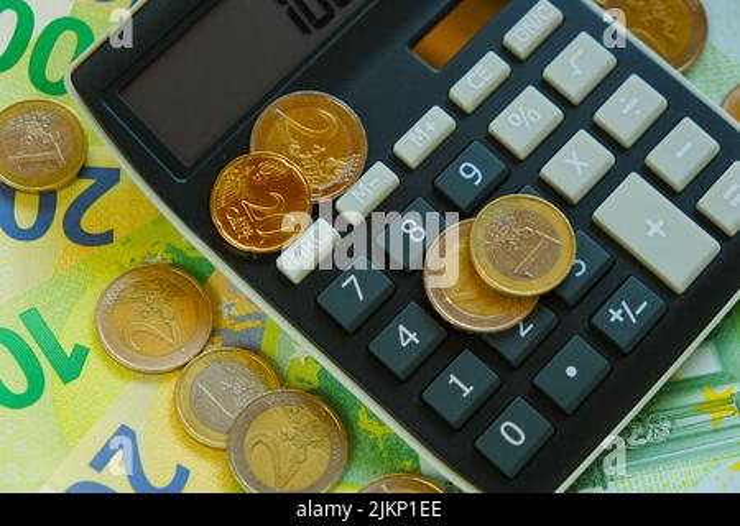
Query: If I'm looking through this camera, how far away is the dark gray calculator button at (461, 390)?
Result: That's 34.0 cm.
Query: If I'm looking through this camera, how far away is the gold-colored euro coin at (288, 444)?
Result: That's 35.5 cm.
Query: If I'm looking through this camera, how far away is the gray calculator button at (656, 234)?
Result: That's 34.9 cm.
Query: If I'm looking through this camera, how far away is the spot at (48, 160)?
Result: That's 38.0 cm.
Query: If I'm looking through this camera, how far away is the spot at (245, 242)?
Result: That's 34.9 cm.
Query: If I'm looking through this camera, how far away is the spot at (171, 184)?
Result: That's 35.4 cm.
